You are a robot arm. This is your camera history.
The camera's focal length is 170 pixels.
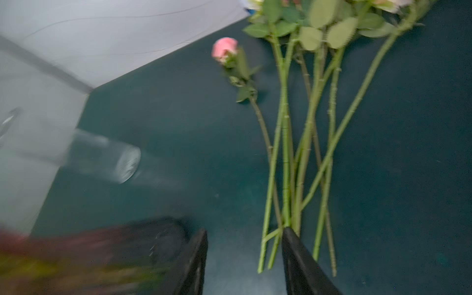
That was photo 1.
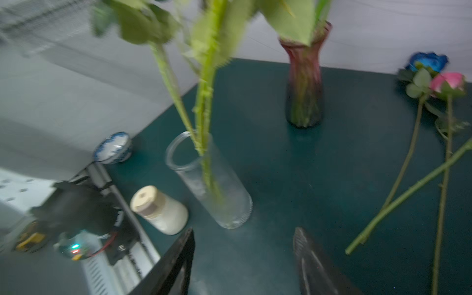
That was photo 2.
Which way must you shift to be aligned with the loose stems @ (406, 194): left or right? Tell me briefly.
The answer is right.

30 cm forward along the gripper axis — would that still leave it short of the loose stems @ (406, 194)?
Nope.

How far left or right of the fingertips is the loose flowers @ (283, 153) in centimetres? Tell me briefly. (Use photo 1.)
Something like 6 cm right.

